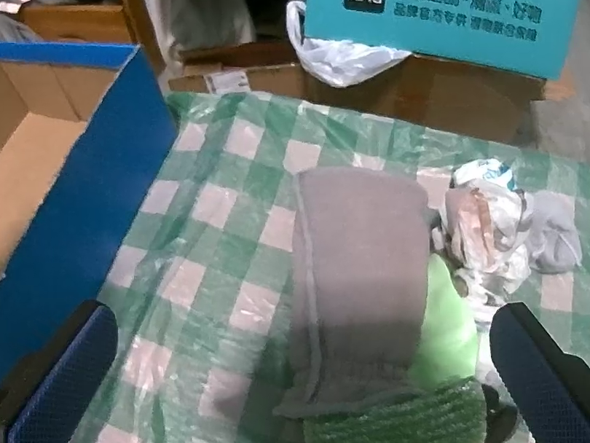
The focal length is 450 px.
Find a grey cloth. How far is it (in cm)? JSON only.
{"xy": [361, 224], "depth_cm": 32.3}
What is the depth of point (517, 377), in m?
0.09
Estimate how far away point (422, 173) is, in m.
0.38
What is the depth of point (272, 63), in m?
0.81
